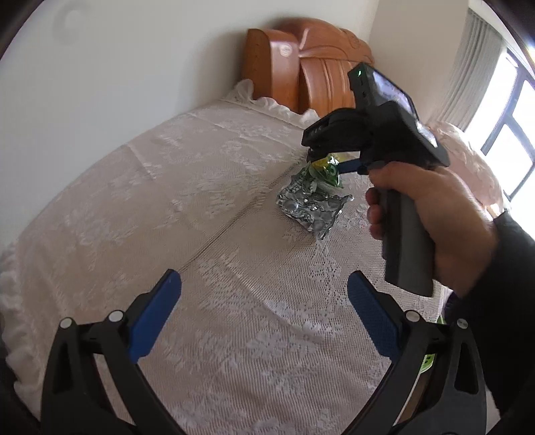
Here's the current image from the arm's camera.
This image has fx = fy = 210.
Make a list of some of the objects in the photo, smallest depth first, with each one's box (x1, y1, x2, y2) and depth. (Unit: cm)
1. crumpled silver foil wrapper: [277, 166, 354, 239]; 24.9 cm
2. brown leather headboard: [242, 18, 373, 116]; 45.5 cm

